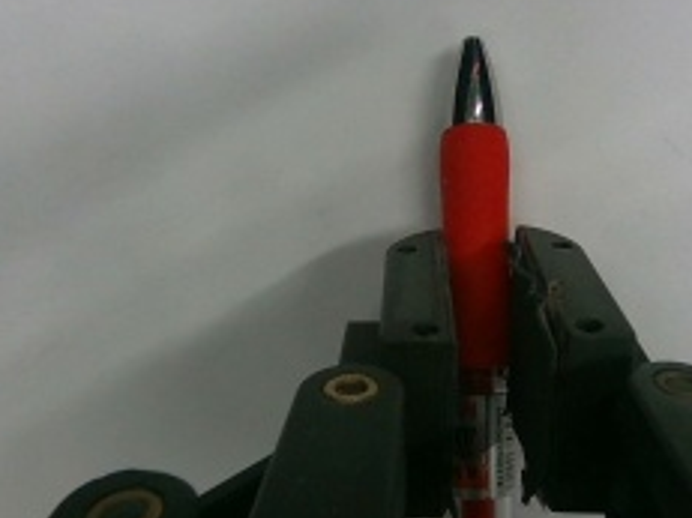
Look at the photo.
1. What's the camera's distance to point <124, 459>? A rough figure will do.
12 centimetres
2. Tell me the distance between the camera and point <328, 136>. A rough figure will do.
12 centimetres
3. What's the depth to point <34, 321>? A rough figure will do.
12 centimetres
4. Give me the direct distance from point <34, 321> to point <148, 402>. A rough figure will do.
3 centimetres
5. distance camera point <447, 348>
A rough figure will do.
7 centimetres
